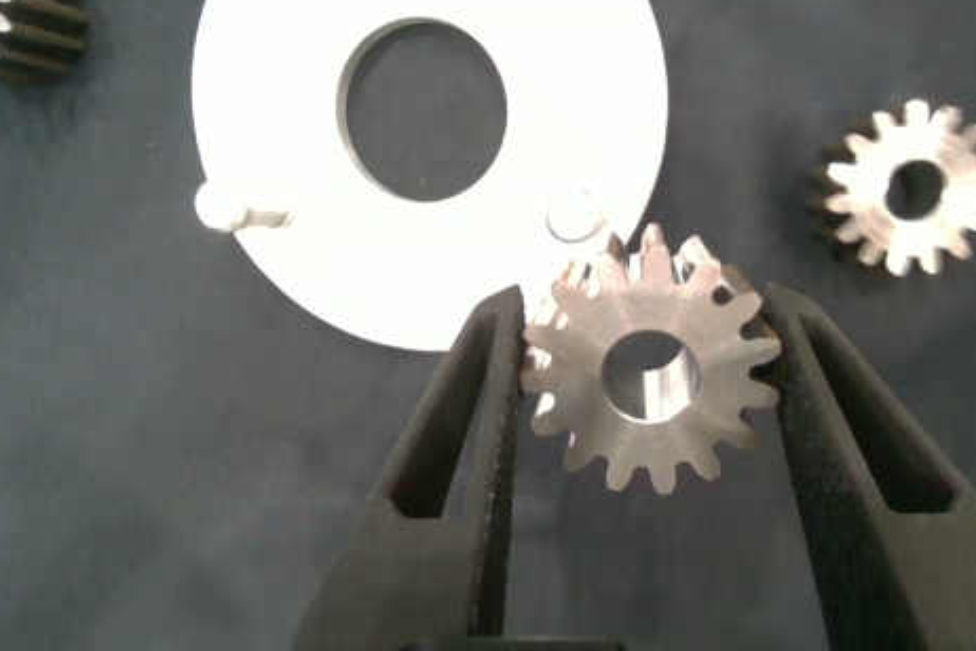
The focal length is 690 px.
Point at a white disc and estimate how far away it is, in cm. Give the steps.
Location: (387, 263)
Edge pixels: (201, 154), (662, 154)
Apparent span = 662 - 201 = 461 px
Actual span: about 13.6 cm
Depth = focal length * actual span / apparent span = 690 * 13.6 / 461 = 20.4 cm
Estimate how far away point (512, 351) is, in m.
0.102
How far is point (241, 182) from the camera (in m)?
0.204
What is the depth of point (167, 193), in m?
0.215
